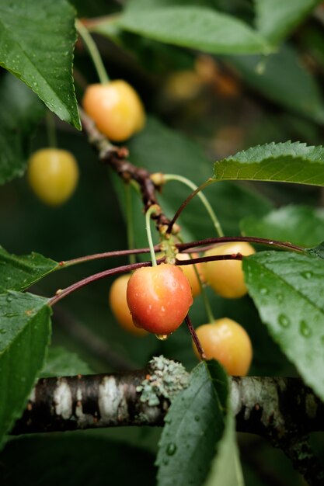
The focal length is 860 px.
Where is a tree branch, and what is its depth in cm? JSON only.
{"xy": [123, 166], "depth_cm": 31.6}
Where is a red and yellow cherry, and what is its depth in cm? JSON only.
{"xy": [158, 298], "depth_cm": 23.4}
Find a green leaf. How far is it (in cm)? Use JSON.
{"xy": [193, 29], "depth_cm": 32.9}
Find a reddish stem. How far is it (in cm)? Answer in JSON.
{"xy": [239, 239], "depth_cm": 25.2}
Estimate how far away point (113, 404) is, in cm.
24.6
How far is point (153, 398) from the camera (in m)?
0.245
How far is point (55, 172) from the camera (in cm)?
36.2
